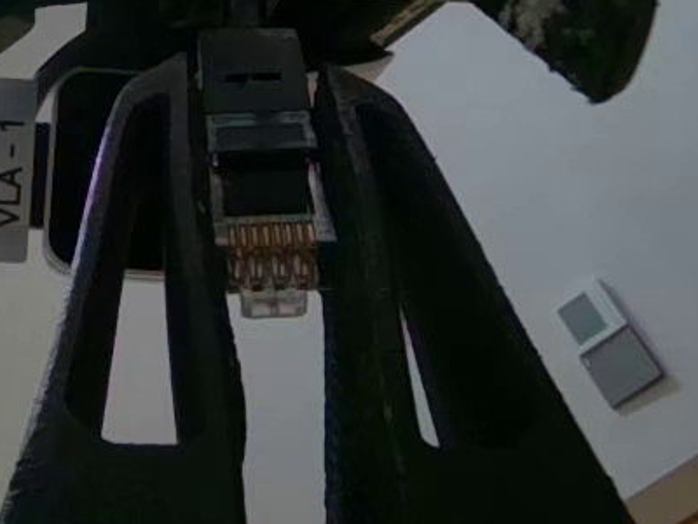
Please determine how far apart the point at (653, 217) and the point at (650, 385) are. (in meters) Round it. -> 0.25 m
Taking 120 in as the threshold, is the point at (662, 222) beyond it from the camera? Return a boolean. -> false
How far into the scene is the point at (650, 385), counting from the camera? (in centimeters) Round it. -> 168 cm
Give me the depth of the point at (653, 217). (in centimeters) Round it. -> 174 cm
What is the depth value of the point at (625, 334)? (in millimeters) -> 1708 mm
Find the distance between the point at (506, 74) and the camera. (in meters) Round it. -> 1.91 m
